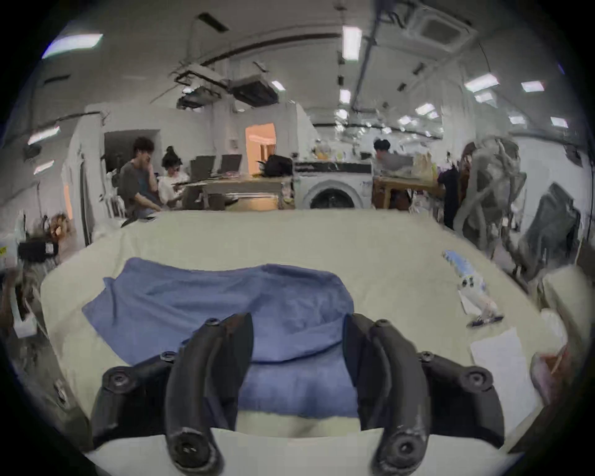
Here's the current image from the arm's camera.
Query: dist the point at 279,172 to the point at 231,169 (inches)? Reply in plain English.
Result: Straight line: 20.3 inches.
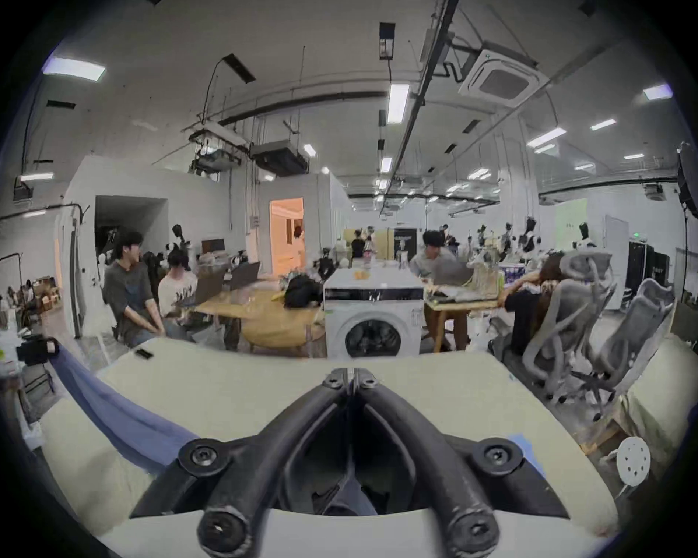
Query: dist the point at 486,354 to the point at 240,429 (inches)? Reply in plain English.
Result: Straight line: 40.0 inches.
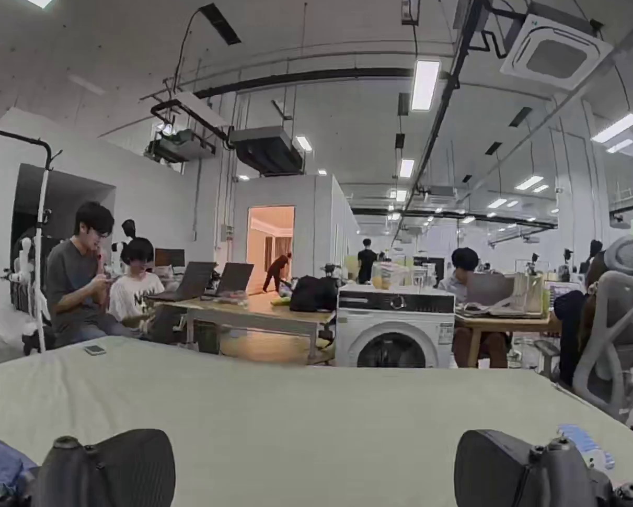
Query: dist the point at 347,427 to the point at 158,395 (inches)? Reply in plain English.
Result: Straight line: 20.0 inches.
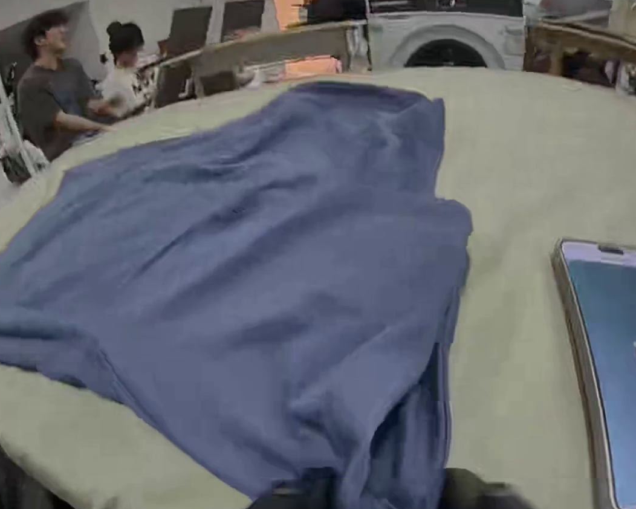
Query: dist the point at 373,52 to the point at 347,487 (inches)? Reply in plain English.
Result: Straight line: 55.3 inches.
